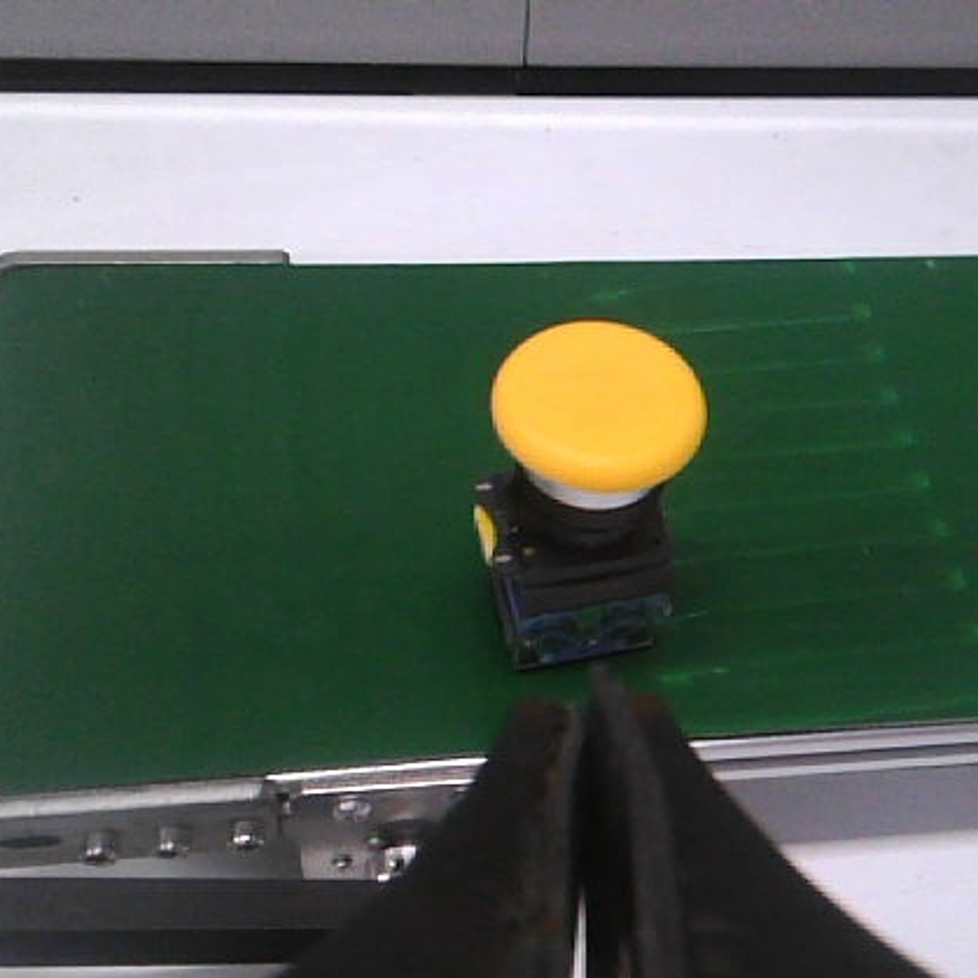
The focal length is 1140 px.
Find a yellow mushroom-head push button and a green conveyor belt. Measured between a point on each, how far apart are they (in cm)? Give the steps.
Yellow mushroom-head push button: at (598, 402), depth: about 20.9 cm
Green conveyor belt: at (204, 570), depth: about 26.2 cm
Difference in the image plane: about 9.5 cm
Depth difference = 26.2 - 20.9 = 5.3 cm
Distance = sqrt(difference in the image plane^2 + depth difference^2) = sqrt(9.5^2 + 5.3^2) = 10.9 cm
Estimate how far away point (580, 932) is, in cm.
9.7
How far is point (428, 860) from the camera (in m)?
0.084
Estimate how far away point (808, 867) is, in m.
0.307
